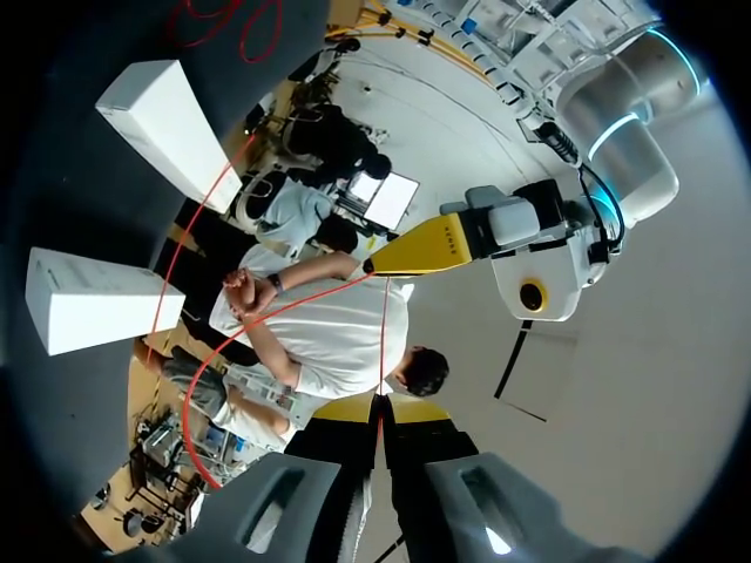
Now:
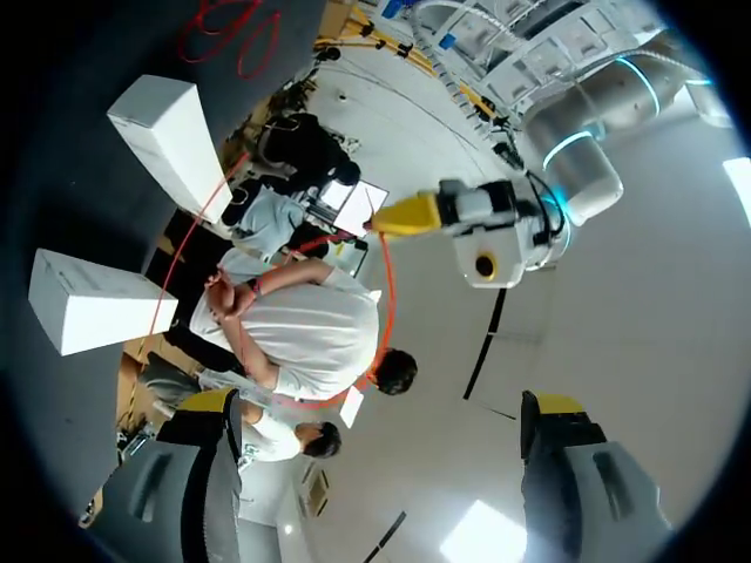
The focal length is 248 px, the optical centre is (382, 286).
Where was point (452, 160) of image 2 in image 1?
[484, 151]
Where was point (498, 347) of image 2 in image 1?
[531, 345]
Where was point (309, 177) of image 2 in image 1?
[335, 168]
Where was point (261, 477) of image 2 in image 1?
hidden
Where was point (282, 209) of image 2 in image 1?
[308, 201]
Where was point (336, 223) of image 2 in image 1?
[366, 215]
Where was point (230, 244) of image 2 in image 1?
[254, 239]
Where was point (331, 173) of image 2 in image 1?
[358, 164]
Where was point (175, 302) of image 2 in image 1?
[181, 297]
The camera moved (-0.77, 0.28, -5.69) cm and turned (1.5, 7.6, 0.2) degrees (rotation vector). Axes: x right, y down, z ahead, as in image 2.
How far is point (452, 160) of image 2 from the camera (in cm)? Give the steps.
Same point in image 1: (484, 151)
Lens distortion: too large to triangulate
Depth by eye ≈ 257.4 cm
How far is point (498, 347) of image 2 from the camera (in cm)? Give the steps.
Same point in image 1: (531, 345)
Lens distortion: too large to triangulate
Depth by eye ≈ 181.5 cm
